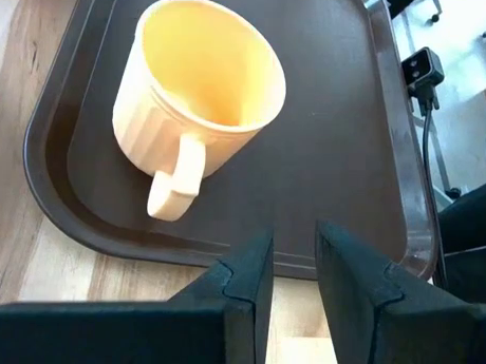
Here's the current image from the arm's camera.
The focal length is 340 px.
### If this photo were mirrored left to right, would the part of the dark brown tray @ x=329, y=167 end up on the right half?
No.

### The dark brown tray @ x=329, y=167 should sit in the middle of the final image. Adding canvas is not allowed, only trimming: which side, left or right?
Left.

